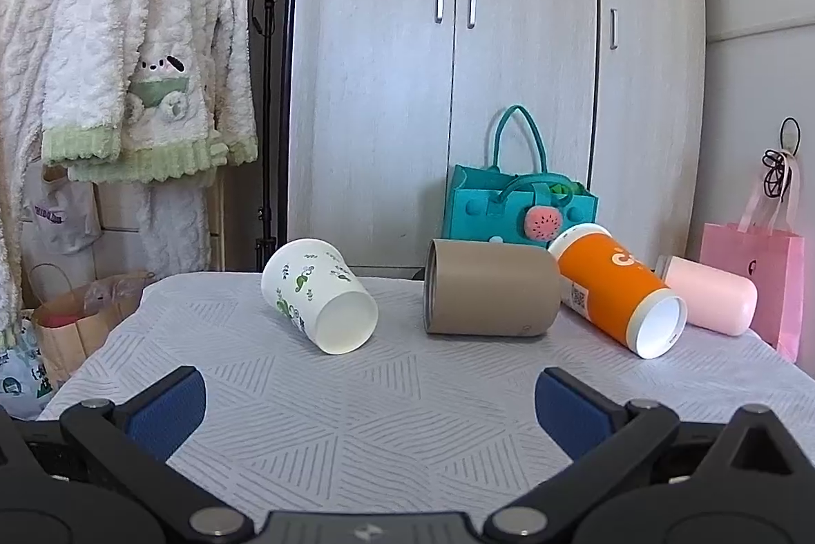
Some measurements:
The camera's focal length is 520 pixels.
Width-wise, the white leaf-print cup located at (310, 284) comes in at 58 millimetres.
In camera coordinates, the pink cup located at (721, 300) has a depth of 413 millimetres.
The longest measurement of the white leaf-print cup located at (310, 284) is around 98 millimetres.
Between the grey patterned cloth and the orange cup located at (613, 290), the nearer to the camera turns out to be the grey patterned cloth.
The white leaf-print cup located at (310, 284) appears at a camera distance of 368 millimetres.
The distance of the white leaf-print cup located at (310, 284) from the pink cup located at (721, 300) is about 389 millimetres.
